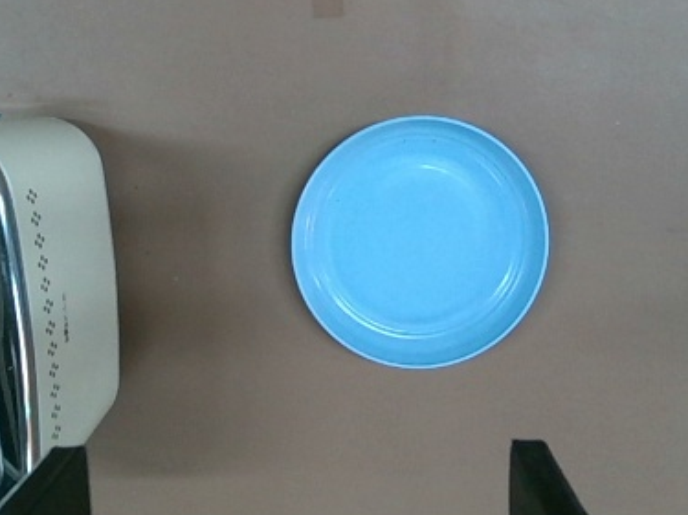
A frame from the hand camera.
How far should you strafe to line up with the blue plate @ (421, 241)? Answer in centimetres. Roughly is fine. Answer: 7 cm right, roughly.
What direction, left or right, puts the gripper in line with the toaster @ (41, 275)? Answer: Left.
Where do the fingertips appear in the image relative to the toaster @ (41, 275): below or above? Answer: The fingertips appear below the toaster @ (41, 275) in the image.
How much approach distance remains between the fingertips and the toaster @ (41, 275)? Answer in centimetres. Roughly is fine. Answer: About 24 cm along the axis.
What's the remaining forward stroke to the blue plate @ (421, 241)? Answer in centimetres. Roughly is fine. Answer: Looks like 40 cm.
